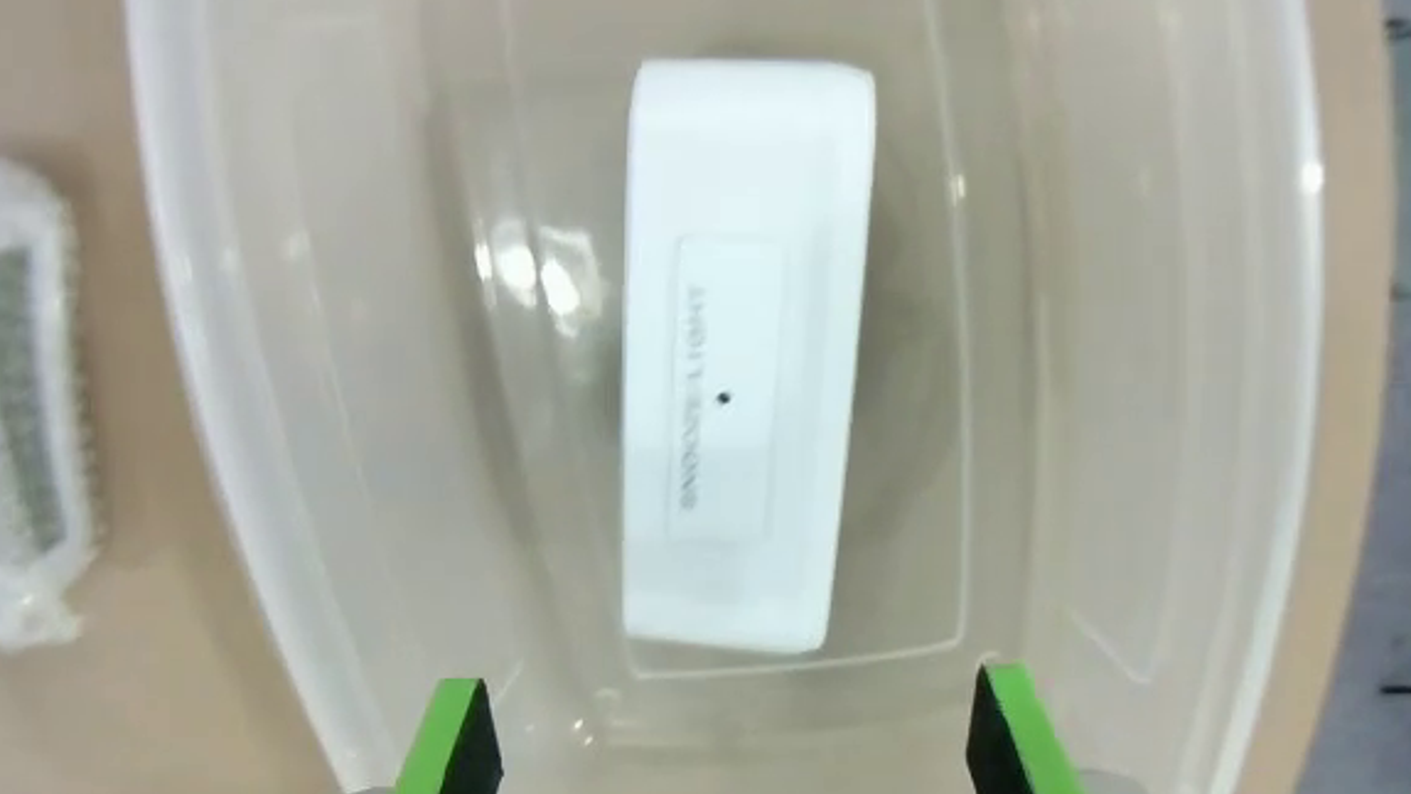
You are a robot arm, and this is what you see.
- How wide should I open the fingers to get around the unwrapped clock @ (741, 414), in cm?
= 4.7
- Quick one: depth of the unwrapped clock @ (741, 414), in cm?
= 18.4
